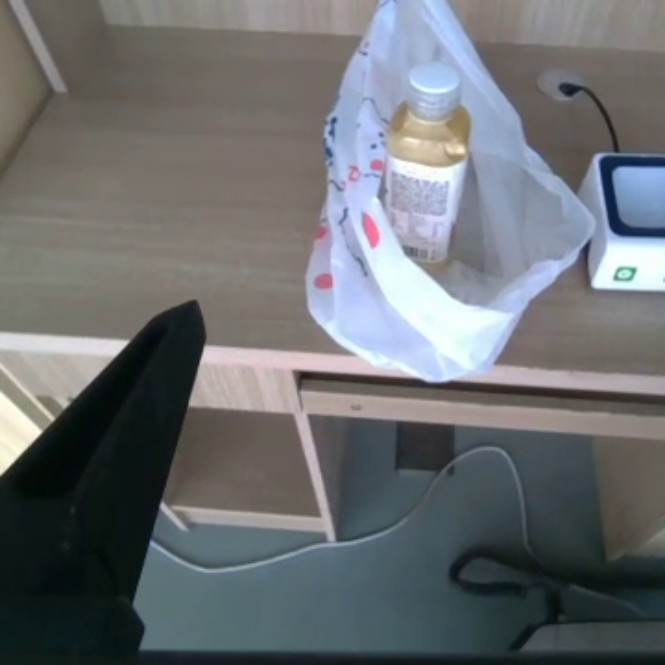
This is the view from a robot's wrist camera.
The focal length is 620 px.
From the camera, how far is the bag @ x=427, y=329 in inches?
16.9 inches.
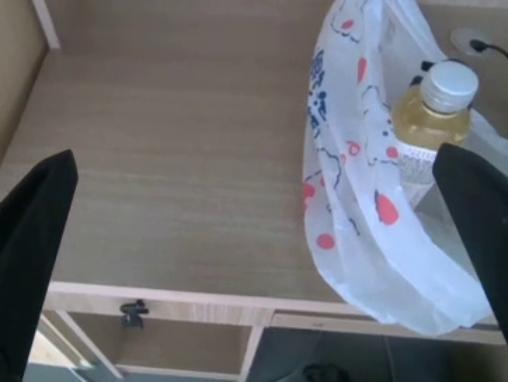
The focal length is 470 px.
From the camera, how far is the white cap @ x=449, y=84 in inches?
13.4 inches.
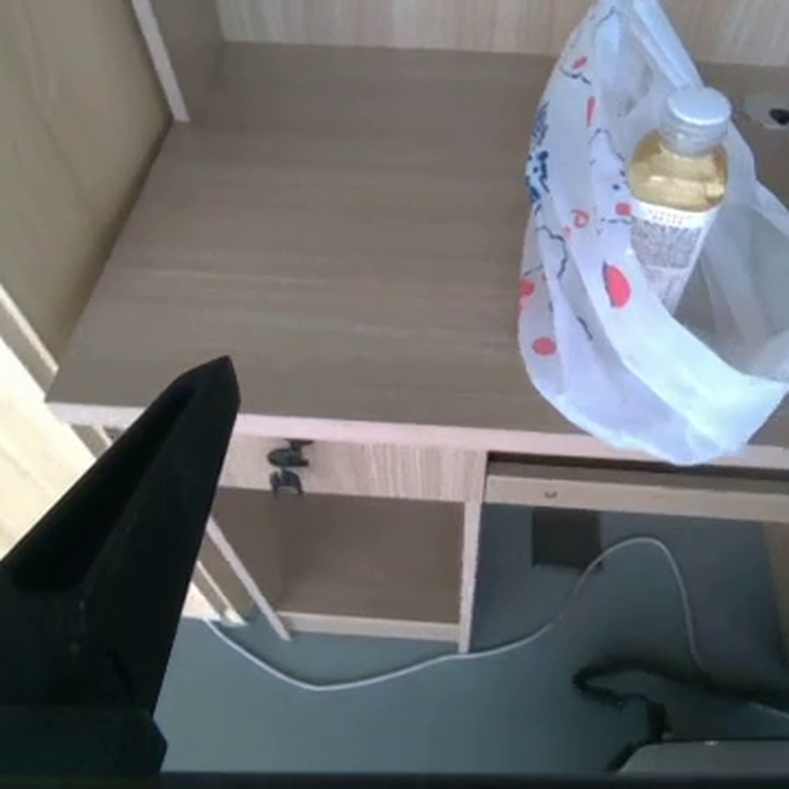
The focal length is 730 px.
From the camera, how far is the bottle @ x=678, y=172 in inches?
16.6 inches.
